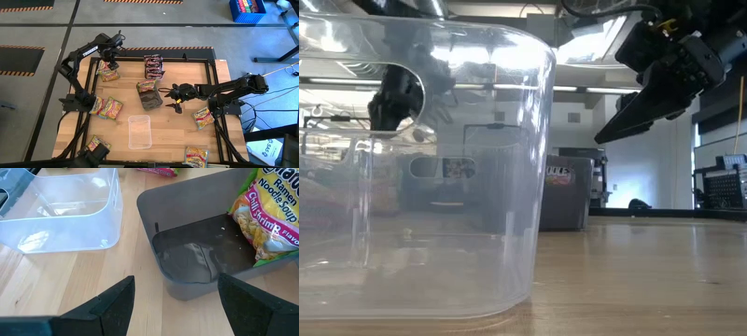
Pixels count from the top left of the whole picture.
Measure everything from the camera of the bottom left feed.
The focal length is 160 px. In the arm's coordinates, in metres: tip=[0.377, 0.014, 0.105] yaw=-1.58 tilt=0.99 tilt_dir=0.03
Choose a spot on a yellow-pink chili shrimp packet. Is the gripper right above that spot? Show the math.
Yellow-pink chili shrimp packet: at (275, 220)
Where the gripper would land: (172, 324)
Error right in the image ~ 0.126 m
Error up in the image ~ 0.097 m
Image right, in the arm's axes = (cos(yaw), sin(yaw)) = (cos(-1.58), sin(-1.58)) = (-0.009, -1.000)
Image up, in the arm's axes = (-sin(yaw), cos(yaw)) = (1.000, -0.009)
Move = error right * image right + error up * image up = 0.126 * (-0.009, -1.000) + 0.097 * (1.000, -0.009) = (0.096, -0.127) m
Target = tip + move = (0.377, 0.014) + (0.096, -0.127) = (0.473, -0.113) m
Length of the move = sqrt(0.096**2 + (-0.127)**2) = 0.159 m
Lined up (within 0.02 m)? 0.159 >= 0.02, so no
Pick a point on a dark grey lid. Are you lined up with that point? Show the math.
Dark grey lid: at (199, 267)
Where the gripper would land: (172, 324)
Error right in the image ~ 0.042 m
Error up in the image ~ 0.077 m
Image right, in the arm's axes = (cos(yaw), sin(yaw)) = (cos(-1.58), sin(-1.58)) = (-0.009, -1.000)
Image up, in the arm's axes = (-sin(yaw), cos(yaw)) = (1.000, -0.009)
Move = error right * image right + error up * image up = 0.042 * (-0.009, -1.000) + 0.077 * (1.000, -0.009) = (0.077, -0.043) m
Target = tip + move = (0.377, 0.014) + (0.077, -0.043) = (0.454, -0.029) m
Length of the move = sqrt(0.077**2 + (-0.043)**2) = 0.088 m
Lined up (within 0.02 m)? 0.088 >= 0.02, so no
